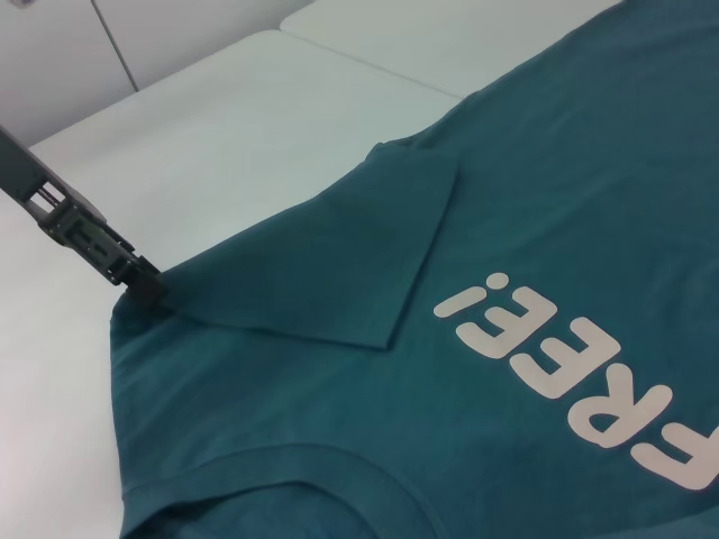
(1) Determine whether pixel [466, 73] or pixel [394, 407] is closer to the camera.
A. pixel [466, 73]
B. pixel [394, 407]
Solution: B. pixel [394, 407]
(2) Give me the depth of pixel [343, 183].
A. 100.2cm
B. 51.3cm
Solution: B. 51.3cm
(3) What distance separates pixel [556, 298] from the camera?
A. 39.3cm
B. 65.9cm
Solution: A. 39.3cm
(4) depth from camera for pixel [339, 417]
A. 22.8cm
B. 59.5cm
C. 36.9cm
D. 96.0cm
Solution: C. 36.9cm
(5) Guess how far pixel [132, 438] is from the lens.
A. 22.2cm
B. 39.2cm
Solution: B. 39.2cm
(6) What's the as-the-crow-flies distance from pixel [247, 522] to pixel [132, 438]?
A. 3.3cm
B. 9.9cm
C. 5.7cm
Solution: B. 9.9cm
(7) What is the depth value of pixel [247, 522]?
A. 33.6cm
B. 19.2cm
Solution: A. 33.6cm
